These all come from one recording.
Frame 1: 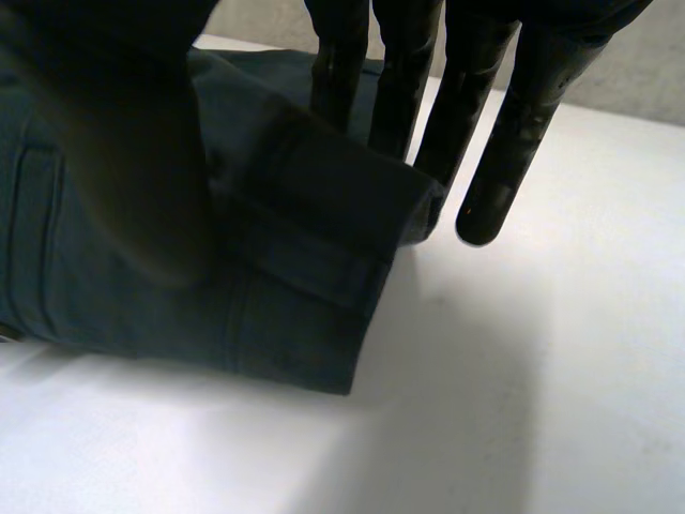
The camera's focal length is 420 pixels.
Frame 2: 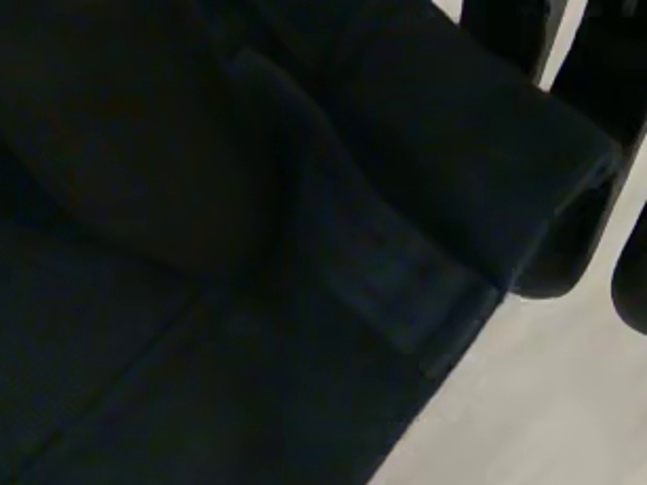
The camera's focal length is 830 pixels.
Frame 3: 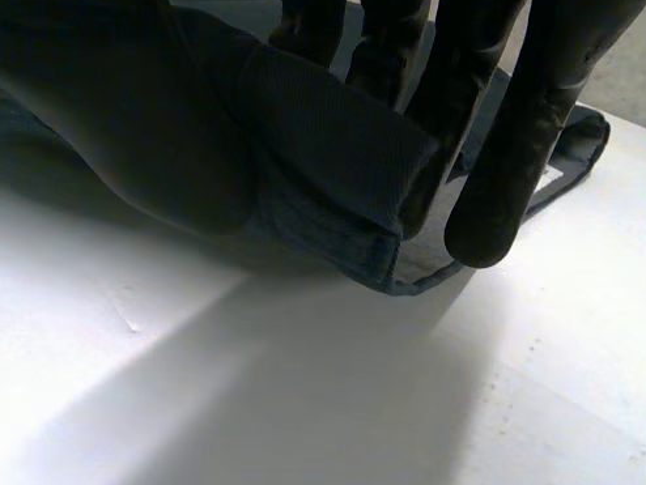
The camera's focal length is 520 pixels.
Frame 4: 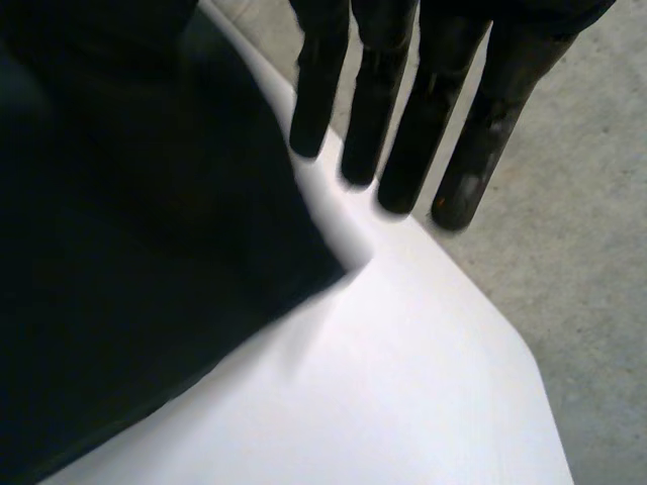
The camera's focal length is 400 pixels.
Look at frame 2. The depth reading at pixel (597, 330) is 21.1 in.
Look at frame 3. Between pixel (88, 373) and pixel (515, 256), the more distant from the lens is pixel (515, 256).
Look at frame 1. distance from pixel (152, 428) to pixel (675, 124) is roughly 26.2 in
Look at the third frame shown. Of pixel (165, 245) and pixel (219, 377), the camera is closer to pixel (219, 377).
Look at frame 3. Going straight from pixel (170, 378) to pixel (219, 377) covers 0.5 in.
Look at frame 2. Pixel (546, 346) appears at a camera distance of 21.5 in.
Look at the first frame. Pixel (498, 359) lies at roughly 6.8 in from the camera.
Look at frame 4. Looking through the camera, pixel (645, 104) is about 21.1 in away.
